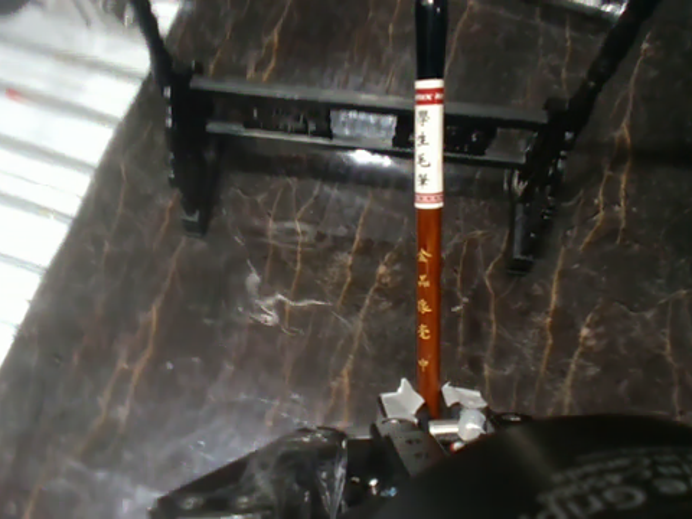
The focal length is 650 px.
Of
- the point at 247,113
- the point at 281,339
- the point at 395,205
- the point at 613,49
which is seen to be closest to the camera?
the point at 613,49

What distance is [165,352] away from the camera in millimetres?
461

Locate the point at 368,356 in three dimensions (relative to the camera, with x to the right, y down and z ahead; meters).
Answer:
(0.016, 0.069, 0.460)

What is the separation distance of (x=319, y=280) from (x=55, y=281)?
19.7 centimetres

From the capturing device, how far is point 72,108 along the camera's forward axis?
0.534 metres

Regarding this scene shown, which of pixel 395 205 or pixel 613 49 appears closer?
pixel 613 49

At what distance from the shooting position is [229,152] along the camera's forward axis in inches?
20.41

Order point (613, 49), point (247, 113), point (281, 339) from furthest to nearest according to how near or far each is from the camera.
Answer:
point (281, 339) → point (247, 113) → point (613, 49)

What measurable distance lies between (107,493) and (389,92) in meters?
0.369

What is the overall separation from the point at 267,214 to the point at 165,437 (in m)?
0.179

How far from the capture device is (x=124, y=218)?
0.498m

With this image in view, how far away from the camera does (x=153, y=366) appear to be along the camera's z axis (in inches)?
18.00

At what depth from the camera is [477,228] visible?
0.496 m

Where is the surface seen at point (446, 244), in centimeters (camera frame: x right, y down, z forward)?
(7.5, -1.1, 49.1)

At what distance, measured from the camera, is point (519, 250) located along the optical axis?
1.530 ft

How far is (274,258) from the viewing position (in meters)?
0.486

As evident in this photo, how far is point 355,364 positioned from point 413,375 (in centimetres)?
4.1

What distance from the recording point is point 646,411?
44.8cm

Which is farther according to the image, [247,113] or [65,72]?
[65,72]

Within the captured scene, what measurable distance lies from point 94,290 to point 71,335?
36 mm

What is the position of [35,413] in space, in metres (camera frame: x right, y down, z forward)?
(-0.216, 0.107, 0.445)

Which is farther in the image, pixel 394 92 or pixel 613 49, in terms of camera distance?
pixel 394 92

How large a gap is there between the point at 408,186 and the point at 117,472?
0.294m
